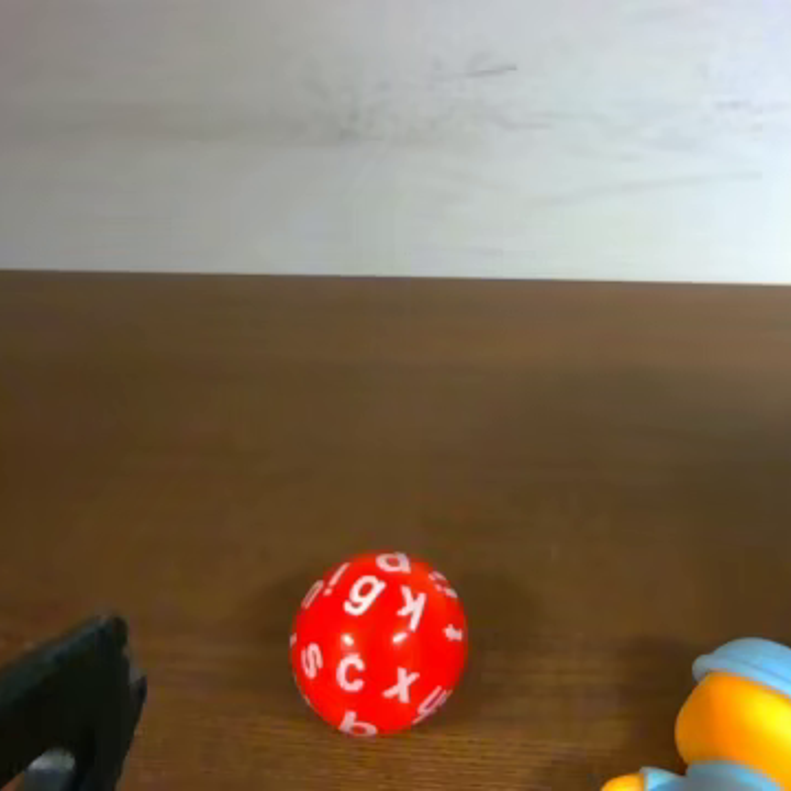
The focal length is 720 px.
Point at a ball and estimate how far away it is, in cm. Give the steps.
Location: (381, 622)
Edge pixels: (367, 554), (389, 733)
Size in pixels = √((389 − 367)² + (733 − 554)²) = 180 px
Actual size ≈ 6.0 cm
Distance = focal length × actual size / size in pixels = 720 × 6.0 / 180 = 24.0 cm
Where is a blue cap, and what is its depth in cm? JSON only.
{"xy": [752, 658], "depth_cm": 23.6}
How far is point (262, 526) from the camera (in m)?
0.361
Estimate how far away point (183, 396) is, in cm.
46.7
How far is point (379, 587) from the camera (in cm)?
24.6
